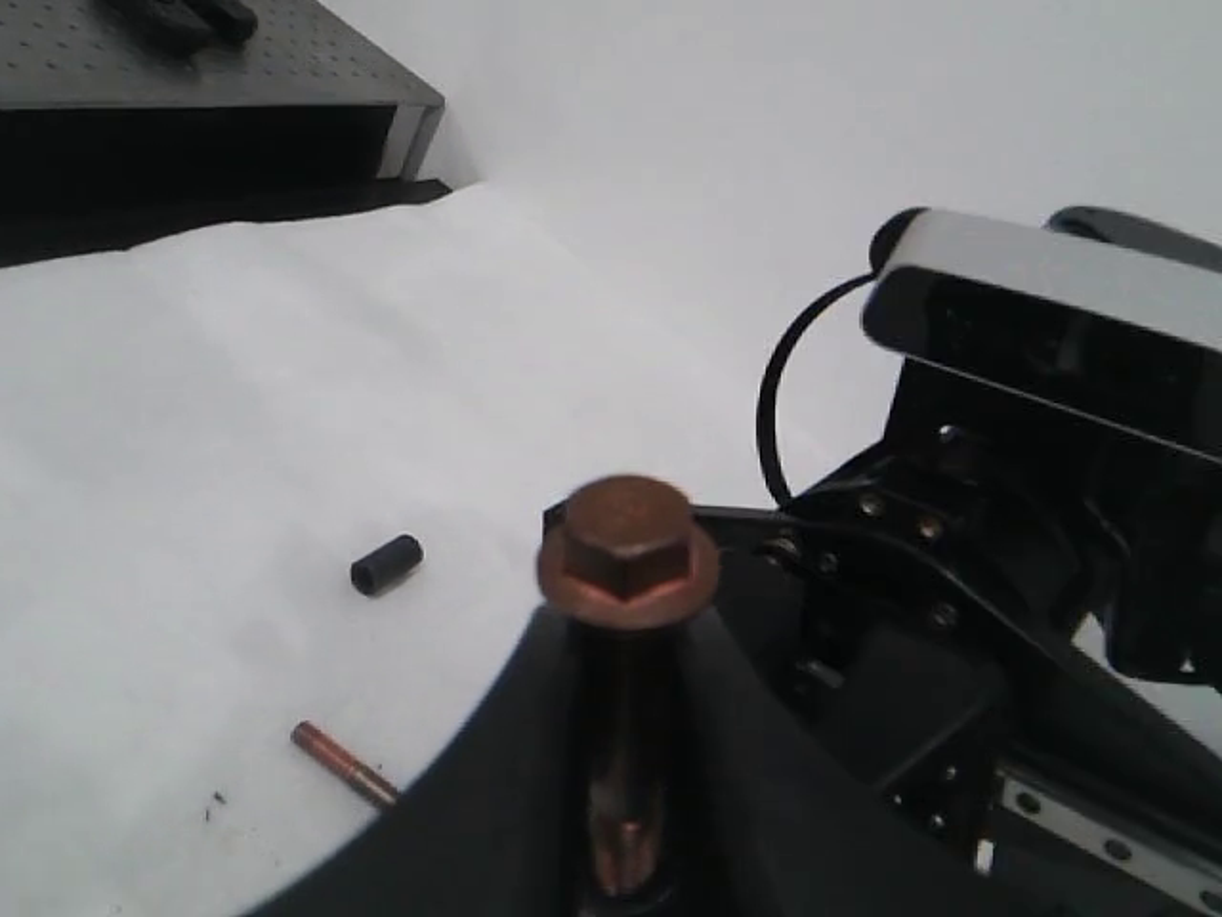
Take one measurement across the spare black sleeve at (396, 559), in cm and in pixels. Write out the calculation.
True size ≈ 3.8 cm
Edges: (354, 588), (419, 544)
Size in the image = √((419 − 354)² + (588 − 544)²) = 78 px
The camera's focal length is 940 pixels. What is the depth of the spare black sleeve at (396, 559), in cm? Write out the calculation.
Distance from the camera = focal length × true size / size in the image = 940 × 3.8 / 78 = 45.8 cm
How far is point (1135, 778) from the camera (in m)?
0.167
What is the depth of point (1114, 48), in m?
0.612
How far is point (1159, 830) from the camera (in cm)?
16.3
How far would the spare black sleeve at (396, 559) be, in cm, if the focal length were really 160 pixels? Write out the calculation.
Distance from the camera = focal length × true size / size in the image = 160 × 3.8 / 78 = 7.8 cm
